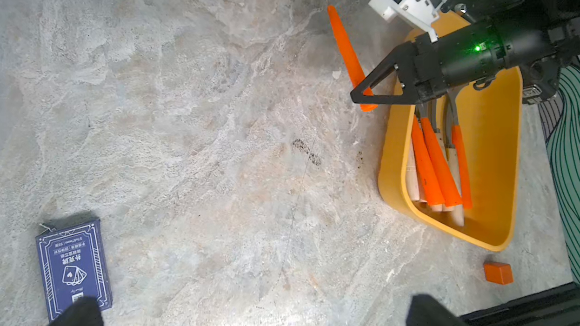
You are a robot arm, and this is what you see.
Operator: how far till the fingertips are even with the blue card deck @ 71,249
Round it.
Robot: approx. 18 cm
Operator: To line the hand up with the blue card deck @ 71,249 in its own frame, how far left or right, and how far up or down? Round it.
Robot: 20 cm to the left and 17 cm down
